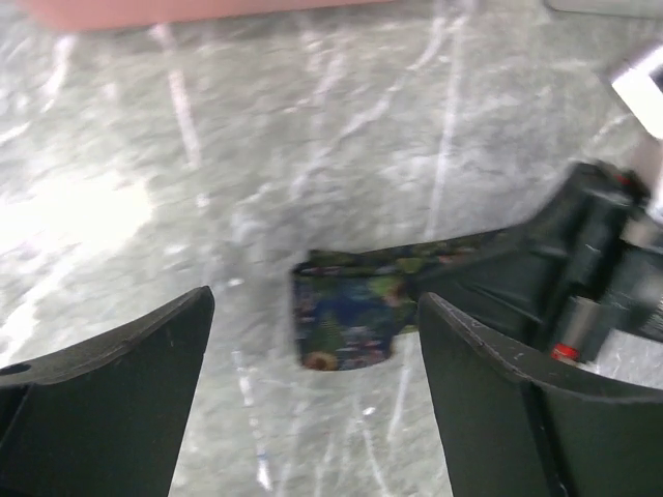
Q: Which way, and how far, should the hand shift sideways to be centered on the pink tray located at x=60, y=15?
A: 14.3 cm to the left
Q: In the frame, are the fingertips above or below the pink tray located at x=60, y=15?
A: below
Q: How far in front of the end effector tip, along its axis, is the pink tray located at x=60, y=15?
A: 15.5 cm
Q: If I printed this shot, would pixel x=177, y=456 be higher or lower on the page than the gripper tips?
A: lower
